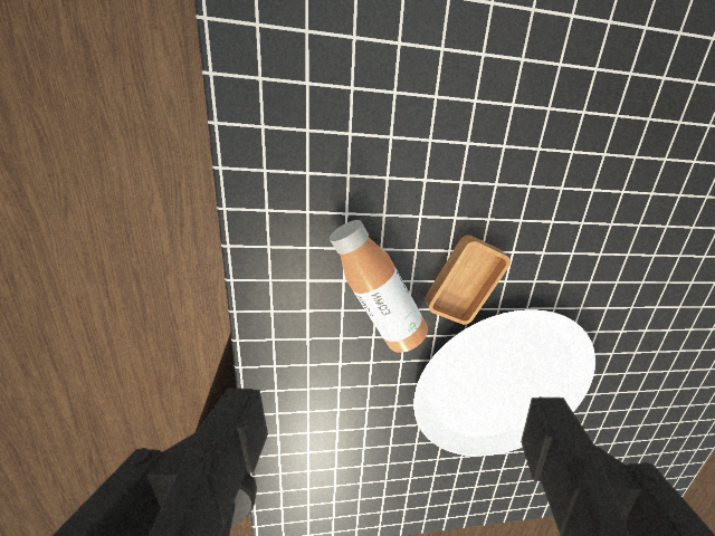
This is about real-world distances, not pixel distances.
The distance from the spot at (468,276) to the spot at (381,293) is 10 centimeters.
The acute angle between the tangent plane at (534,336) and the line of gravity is 90 deg.
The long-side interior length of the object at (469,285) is 7 centimeters.
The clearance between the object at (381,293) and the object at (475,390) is 4 centimeters.
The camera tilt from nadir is 27 deg.
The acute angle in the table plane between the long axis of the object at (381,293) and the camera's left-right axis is 62 deg.
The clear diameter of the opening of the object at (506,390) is 22 centimeters.
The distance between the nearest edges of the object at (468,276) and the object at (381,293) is 1 centimeter.
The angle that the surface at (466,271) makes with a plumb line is 90 deg.
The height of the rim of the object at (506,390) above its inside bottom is 1 centimeter.
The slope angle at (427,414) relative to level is 29 deg.
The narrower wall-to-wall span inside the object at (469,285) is 4 centimeters.
